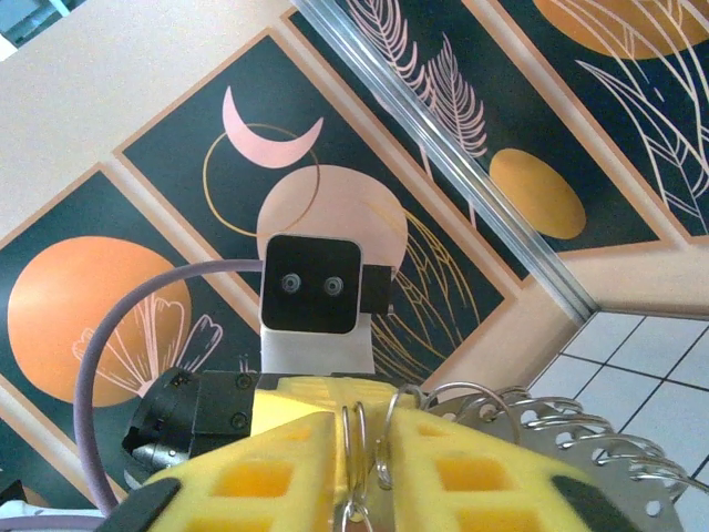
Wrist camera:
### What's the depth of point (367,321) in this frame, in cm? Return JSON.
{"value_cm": 20.5}

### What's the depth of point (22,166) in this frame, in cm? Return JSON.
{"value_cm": 65.1}

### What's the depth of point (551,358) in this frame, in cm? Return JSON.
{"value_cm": 76.6}

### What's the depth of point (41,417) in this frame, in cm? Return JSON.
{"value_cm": 65.0}

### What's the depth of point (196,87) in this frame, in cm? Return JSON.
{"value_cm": 70.2}

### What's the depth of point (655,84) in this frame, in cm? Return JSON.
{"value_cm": 40.8}

